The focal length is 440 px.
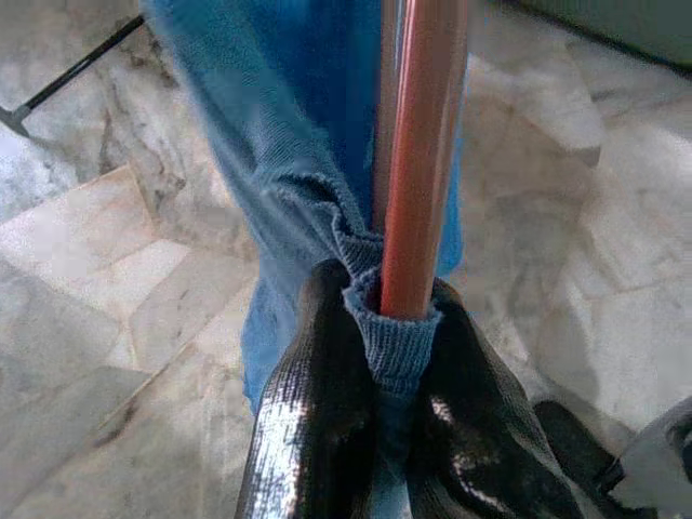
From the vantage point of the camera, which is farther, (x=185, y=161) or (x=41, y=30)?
(x=41, y=30)

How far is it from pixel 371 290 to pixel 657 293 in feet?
2.757

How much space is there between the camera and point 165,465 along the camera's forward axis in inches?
25.83

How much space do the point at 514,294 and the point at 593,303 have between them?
0.131 meters

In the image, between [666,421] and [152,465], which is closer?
[666,421]

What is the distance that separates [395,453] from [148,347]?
0.759 metres

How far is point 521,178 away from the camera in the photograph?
0.830 meters

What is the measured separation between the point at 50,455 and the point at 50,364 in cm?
14.7

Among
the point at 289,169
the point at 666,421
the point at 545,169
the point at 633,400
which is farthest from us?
the point at 545,169

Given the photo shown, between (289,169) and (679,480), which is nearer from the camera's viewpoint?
(289,169)

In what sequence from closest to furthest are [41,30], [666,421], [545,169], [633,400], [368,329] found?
[368,329] < [666,421] < [633,400] < [545,169] < [41,30]

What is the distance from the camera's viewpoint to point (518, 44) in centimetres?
94.1

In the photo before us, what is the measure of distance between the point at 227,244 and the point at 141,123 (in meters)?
0.370

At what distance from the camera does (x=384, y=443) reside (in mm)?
64

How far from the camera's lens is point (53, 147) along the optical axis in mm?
920

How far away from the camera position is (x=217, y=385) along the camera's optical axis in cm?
69.8

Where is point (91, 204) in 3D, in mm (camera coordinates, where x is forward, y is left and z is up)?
(859, 509, 110)

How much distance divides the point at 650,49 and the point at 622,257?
17.94 inches

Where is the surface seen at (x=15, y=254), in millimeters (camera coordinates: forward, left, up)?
(828, 637, 10)

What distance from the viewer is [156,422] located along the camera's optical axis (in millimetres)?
682

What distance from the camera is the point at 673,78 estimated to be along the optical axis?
89.0 centimetres

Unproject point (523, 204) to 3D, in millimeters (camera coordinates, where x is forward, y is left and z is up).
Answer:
(807, -333, 103)

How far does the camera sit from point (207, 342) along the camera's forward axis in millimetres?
728
